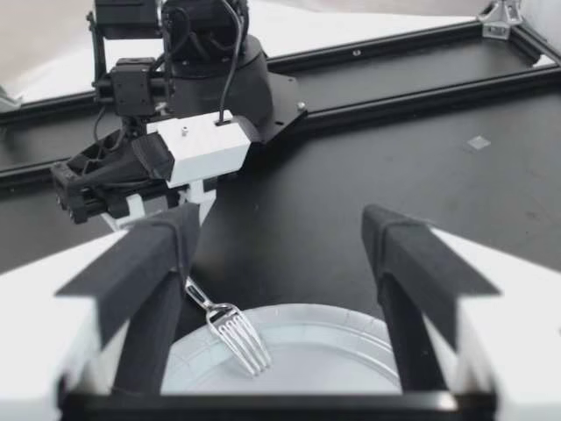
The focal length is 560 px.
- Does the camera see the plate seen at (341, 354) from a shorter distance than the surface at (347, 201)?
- yes
